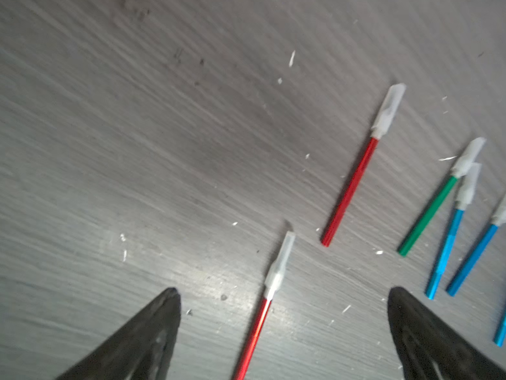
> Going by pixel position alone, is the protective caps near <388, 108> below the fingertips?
no
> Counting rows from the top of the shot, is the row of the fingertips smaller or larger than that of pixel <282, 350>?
smaller
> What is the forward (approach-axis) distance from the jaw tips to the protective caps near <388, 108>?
0.128 meters
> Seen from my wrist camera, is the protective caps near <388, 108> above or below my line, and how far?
0.055 meters up
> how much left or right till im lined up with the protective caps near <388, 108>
0.092 meters right
